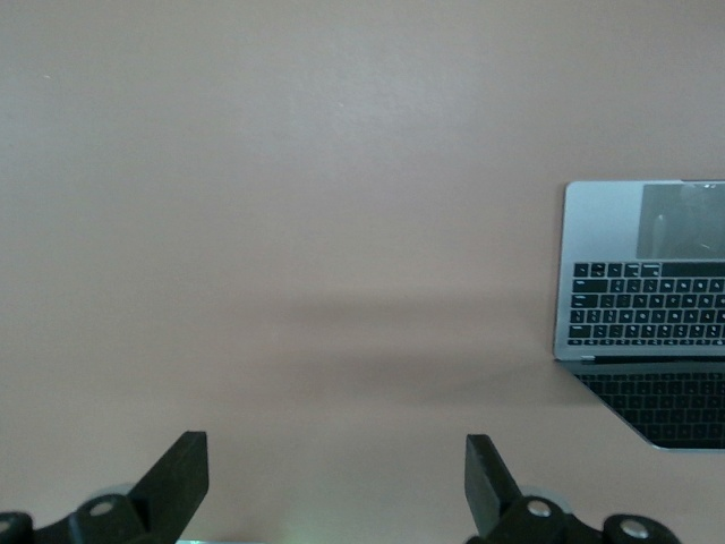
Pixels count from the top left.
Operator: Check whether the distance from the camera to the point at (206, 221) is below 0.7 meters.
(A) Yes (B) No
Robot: (A)
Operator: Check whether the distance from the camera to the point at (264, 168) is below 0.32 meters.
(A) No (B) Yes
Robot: (A)
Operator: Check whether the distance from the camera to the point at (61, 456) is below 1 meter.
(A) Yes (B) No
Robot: (A)
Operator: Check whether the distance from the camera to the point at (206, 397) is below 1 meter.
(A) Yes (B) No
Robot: (A)
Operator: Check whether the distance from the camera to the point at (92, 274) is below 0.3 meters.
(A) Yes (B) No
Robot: (B)
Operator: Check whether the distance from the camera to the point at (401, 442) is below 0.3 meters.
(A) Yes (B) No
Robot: (B)
